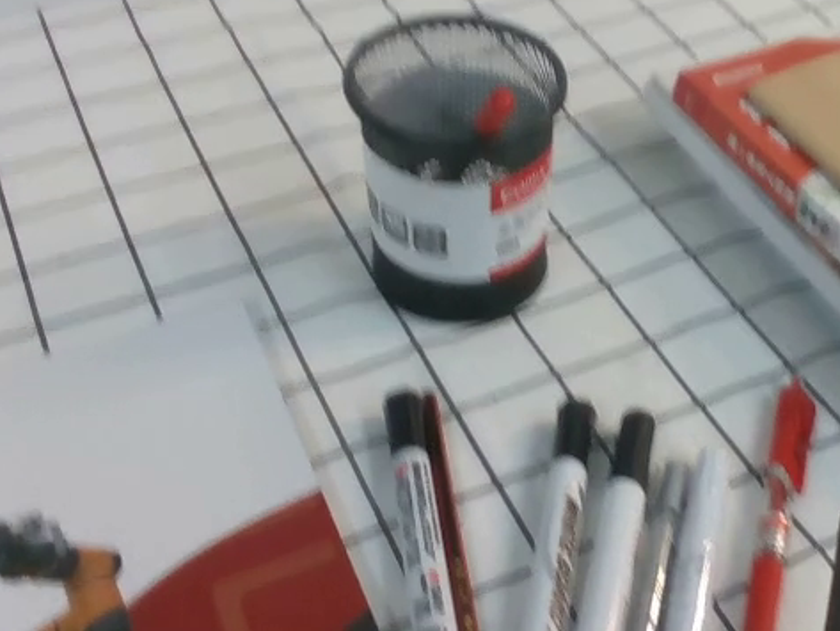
Measured from the camera, the red pen located at (794, 422) is 17.2 inches away.
Measured along its longest side, the pen holder located at (455, 98) is about 5.1 inches.
Measured across, the pen holder located at (455, 98) comes to 3.0 inches.
distance from the red pen located at (794, 422) to the pen holder located at (455, 98) is roughly 8.1 inches
In this image, the depth of the pen holder located at (455, 98) is roughly 19.1 inches.
